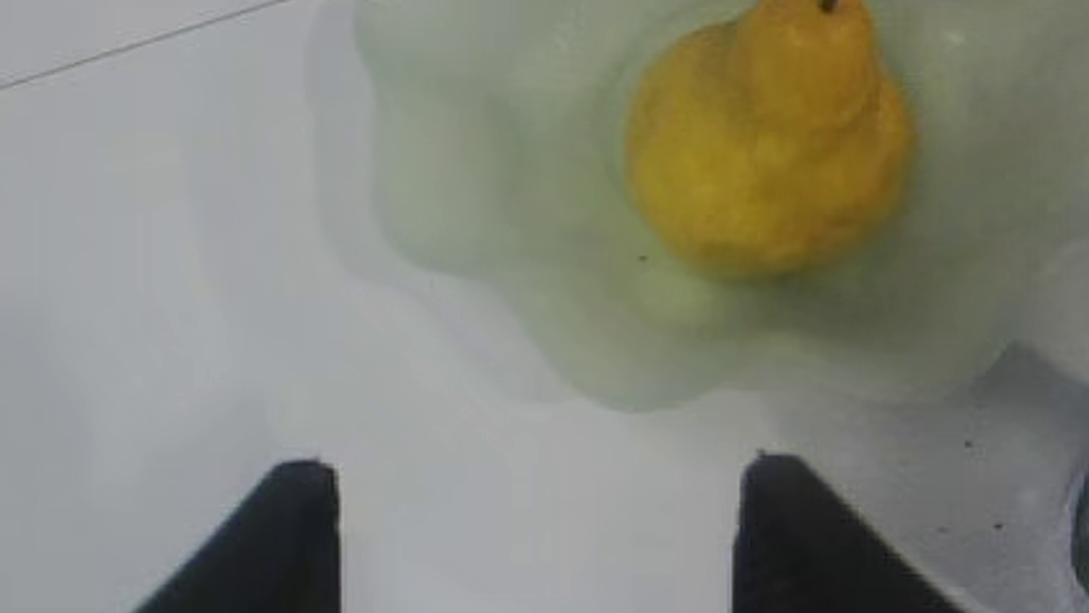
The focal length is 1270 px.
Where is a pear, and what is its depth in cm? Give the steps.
Location: (769, 130)
Edges: (711, 27), (828, 260)
Span in the image = sqrt((828 - 711)^2 + (260 - 27)^2) = 261 px
Actual span: about 6.9 cm
Depth = focal length * actual span / span in the image = 1270 * 6.9 / 261 = 33.6 cm
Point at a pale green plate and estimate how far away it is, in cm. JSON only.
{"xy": [461, 153], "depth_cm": 36.5}
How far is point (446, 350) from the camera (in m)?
0.374
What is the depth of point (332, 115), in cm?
42.0
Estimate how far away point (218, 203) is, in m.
0.413
